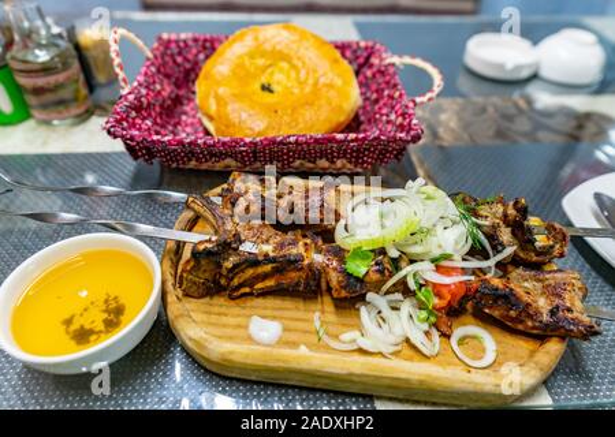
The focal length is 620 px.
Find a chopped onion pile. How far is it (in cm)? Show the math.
Pixel: (425, 247)
Opposite edges: (398, 350), (417, 179)
Size in the image = √((417 - 398)² + (350 - 179)²) = 172 px
Real size ≈ 12.8 cm
Depth = focal length · real size / size in the image = 620 · 12.8 / 172 = 46.1 cm
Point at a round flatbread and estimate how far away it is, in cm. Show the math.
Pixel: (276, 85)
Opposite edges: (196, 85), (357, 83)
Size in the image = √((357 - 196)² + (85 - 83)²) = 161 px
Real size ≈ 15.5 cm
Depth = focal length · real size / size in the image = 620 · 15.5 / 161 = 59.7 cm
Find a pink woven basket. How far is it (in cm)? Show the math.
Pixel: (193, 146)
Opposite edges: (114, 108), (420, 124)
Size in the image = √((420 - 114)² + (124 - 108)²) = 306 px
Real size ≈ 28.4 cm
Depth = focal length · real size / size in the image = 620 · 28.4 / 306 = 57.5 cm
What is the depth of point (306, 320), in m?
0.456
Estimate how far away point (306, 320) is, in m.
0.456
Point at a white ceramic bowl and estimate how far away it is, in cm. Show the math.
Pixel: (500, 56)
Opposite edges: (465, 51), (537, 63)
Size in the image = √((537 - 465)² + (63 - 51)²) = 73 px
Real size ≈ 9.2 cm
Depth = focal length · real size / size in the image = 620 · 9.2 / 73 = 78.1 cm
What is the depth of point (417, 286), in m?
0.451
